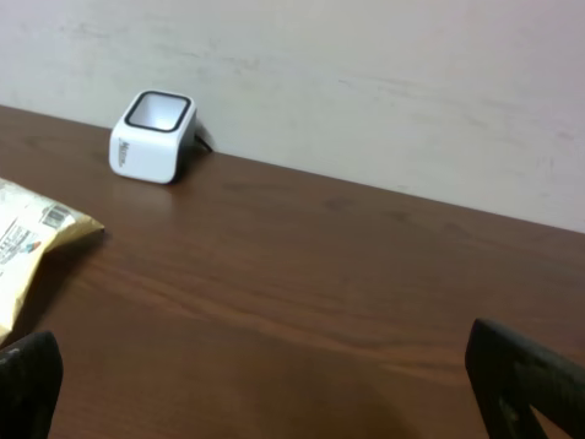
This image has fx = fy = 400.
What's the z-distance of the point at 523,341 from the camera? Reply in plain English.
The point at 523,341 lies at roughly 8.3 cm from the camera.
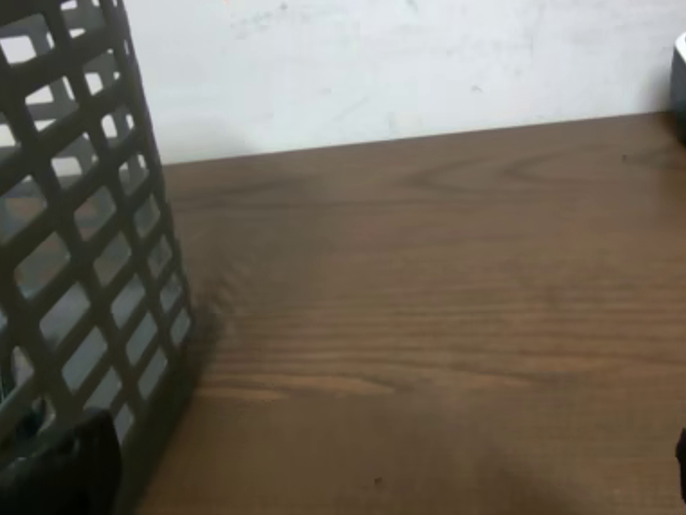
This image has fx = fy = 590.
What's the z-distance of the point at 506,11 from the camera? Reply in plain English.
The point at 506,11 lies at roughly 52.9 cm from the camera.
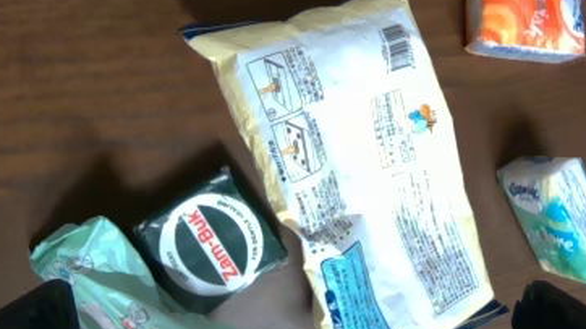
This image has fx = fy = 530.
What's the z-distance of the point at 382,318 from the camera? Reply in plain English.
The point at 382,318 lies at roughly 28.8 cm from the camera.
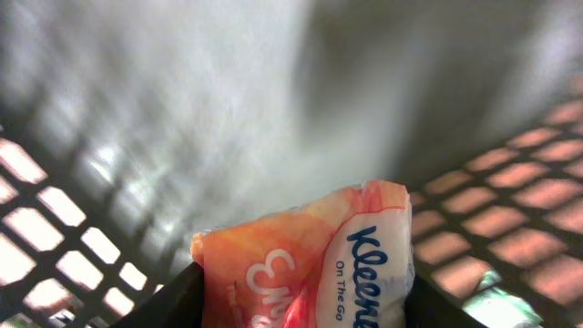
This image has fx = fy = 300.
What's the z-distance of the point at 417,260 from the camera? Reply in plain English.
The point at 417,260 lies at roughly 18.0 cm from the camera.
